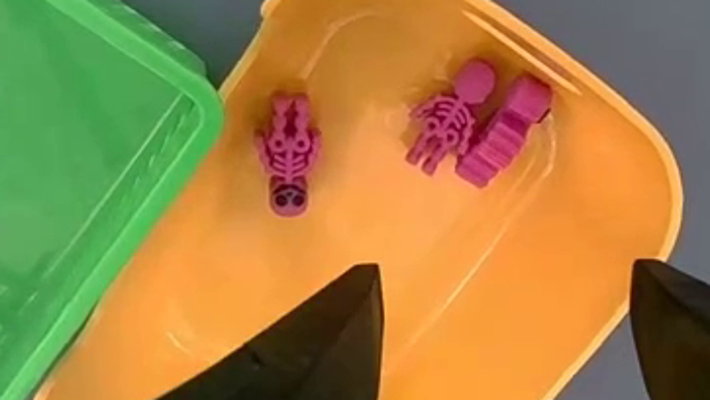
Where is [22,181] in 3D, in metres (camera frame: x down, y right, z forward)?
(-0.005, -0.094, 0.197)

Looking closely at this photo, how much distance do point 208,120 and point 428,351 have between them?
11.3 centimetres

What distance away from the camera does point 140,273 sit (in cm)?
20.4

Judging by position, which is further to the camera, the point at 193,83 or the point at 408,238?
the point at 408,238

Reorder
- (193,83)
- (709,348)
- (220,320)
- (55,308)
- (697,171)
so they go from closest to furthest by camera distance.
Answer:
(709,348) → (193,83) → (55,308) → (697,171) → (220,320)

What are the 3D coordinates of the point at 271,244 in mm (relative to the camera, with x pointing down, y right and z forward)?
(13, -25, 203)

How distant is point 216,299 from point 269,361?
0.469 feet

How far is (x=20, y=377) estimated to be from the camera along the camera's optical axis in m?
0.157

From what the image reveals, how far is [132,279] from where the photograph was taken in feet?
0.671

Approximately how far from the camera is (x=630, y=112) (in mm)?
124

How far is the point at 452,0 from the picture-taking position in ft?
0.414

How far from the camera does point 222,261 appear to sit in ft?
0.675

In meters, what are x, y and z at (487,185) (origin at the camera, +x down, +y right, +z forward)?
(-0.004, 0.041, 0.192)

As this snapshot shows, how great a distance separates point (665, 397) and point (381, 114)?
11.7 cm

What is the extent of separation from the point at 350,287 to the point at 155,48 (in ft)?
0.211

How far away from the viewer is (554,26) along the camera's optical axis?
0.176 meters

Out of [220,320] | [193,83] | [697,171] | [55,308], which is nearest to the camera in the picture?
[193,83]

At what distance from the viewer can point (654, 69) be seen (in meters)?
0.179

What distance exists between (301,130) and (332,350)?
10.8cm

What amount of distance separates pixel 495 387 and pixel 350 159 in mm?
77

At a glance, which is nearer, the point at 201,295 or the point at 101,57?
the point at 101,57

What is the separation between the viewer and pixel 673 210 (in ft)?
0.435
